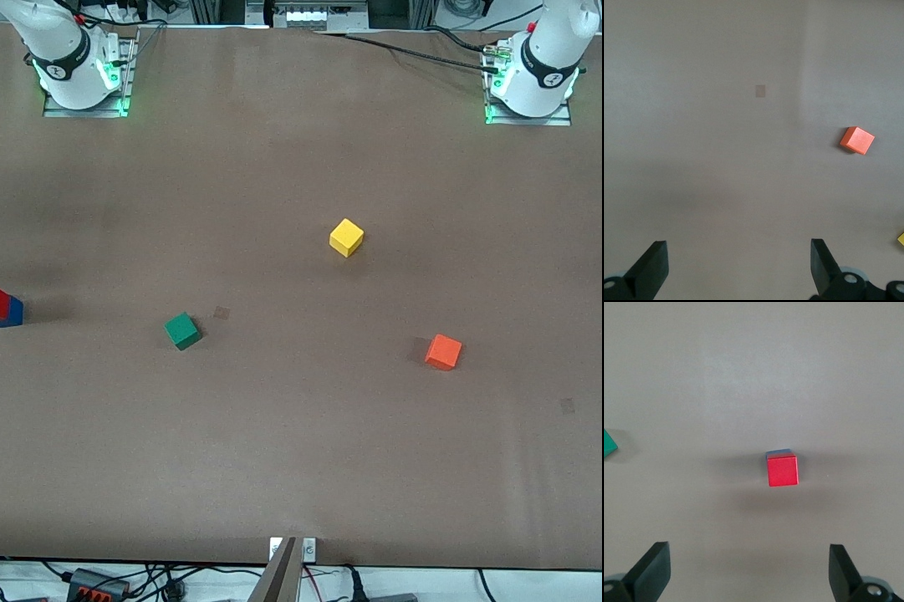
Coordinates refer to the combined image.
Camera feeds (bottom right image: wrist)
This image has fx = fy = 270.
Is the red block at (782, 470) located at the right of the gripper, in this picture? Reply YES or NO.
YES

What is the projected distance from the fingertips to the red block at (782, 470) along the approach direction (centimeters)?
about 29 centimeters

